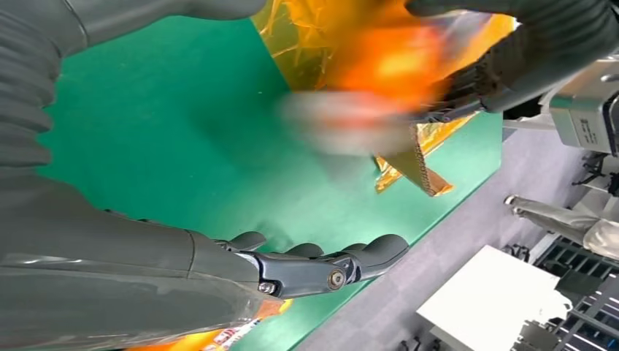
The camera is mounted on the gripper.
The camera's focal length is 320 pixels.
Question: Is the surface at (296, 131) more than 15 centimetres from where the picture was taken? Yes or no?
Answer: Yes.

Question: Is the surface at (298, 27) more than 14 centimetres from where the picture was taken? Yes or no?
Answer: Yes.

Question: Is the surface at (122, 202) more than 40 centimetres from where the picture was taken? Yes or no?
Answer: No.

